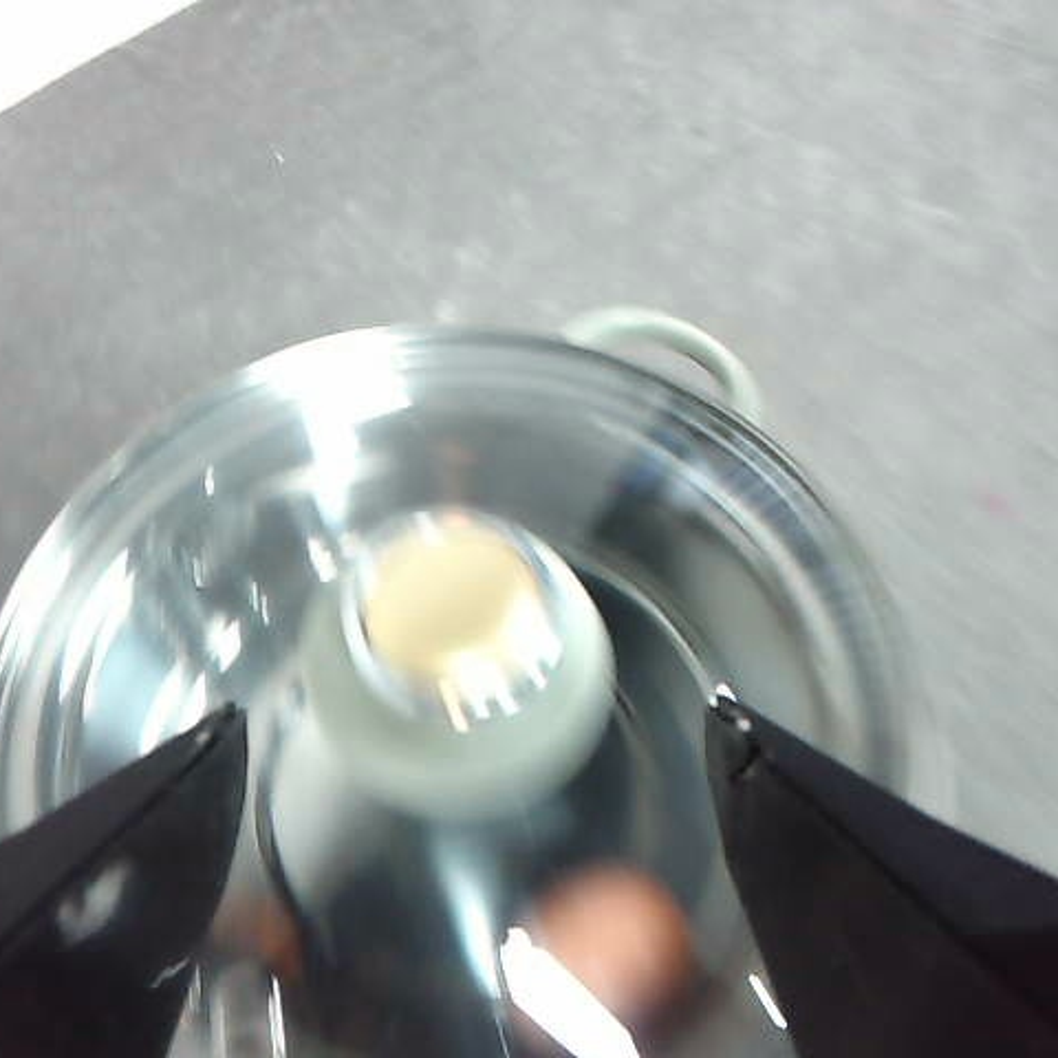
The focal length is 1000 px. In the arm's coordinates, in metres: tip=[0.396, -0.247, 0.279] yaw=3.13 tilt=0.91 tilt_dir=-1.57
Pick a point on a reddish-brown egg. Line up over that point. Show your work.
Reddish-brown egg: pixel (605, 913)
Spot straight below the gripper: (497, 972)
Error right in the picture ≈ 0.033 m
Error up in the picture ≈ 0.014 m
Picture right, in the arm's axes = (cos(yaw), sin(yaw)) = (cos(3.13), sin(3.13)) = (-1.000, 0.012)
Picture up, in the arm's axes = (-sin(yaw), cos(yaw)) = (-0.012, -1.000)
Move = error right × picture right + error up × picture up = 0.033 × (-1.000, 0.012) + 0.014 × (-0.012, -1.000) = (-0.033, -0.014) m
New position = tip + move = (0.396, -0.247) + (-0.033, -0.014) = (0.363, -0.261) m
Length of the move = √((-0.033)² + (-0.014)²) = 0.036 m
Lined up already (within 0.02 m)? 0.036 ≥ 0.02, so no
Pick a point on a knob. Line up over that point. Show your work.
Knob: pixel (457, 649)
Spot straight below the gripper: (497, 972)
Error right in the picture ≈ -0.005 m
Error up in the picture ≈ 0.041 m
Picture right, in the arm's axes = (cos(yaw), sin(yaw)) = (cos(3.13), sin(3.13)) = (-1.000, 0.012)
Picture up, in the arm's axes = (-sin(yaw), cos(yaw)) = (-0.012, -1.000)
Move = error right × picture right + error up × picture up = -0.005 × (-1.000, 0.012) + 0.041 × (-0.012, -1.000) = (0.005, -0.041) m
New position = tip + move = (0.396, -0.247) + (0.005, -0.041) = (0.401, -0.288) m
Length of the move = √(0.005² + (-0.041)²) = 0.041 m
Lined up already (within 0.02 m)? 0.041 ≥ 0.02, so no
